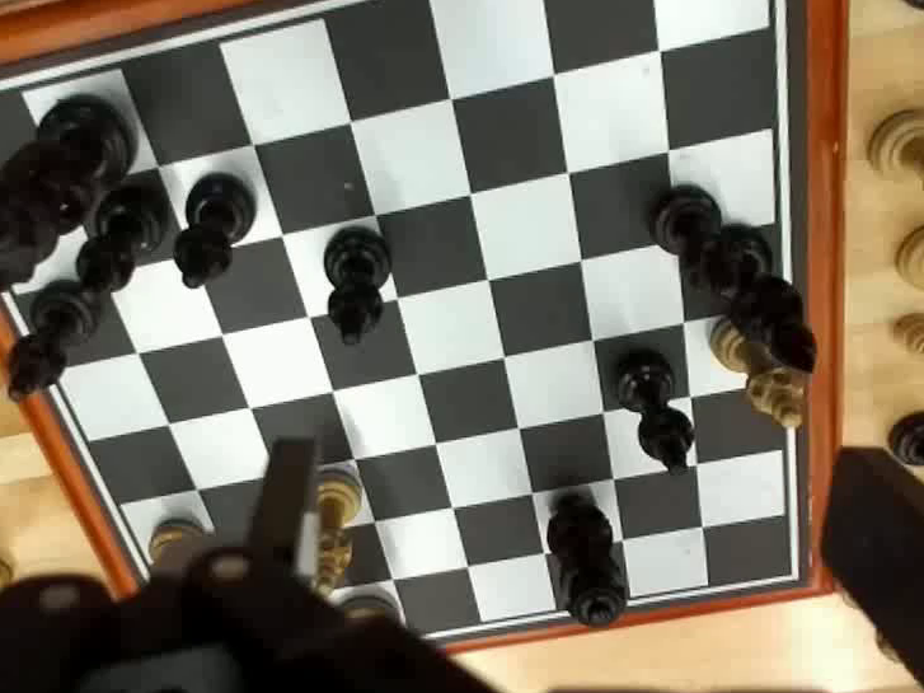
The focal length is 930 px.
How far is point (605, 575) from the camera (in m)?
0.41
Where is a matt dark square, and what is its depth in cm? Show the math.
Position in the image: (503, 117)
Edges: (462, 146), (559, 124)
Size in the image = √((559 − 462)² + (146 − 124)²) = 99 px
True size ≈ 3.8 cm
Distance from the camera = focal length × true size / size in the image = 930 × 3.8 / 99 = 35.7 cm
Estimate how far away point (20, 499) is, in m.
0.48
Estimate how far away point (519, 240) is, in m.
0.39
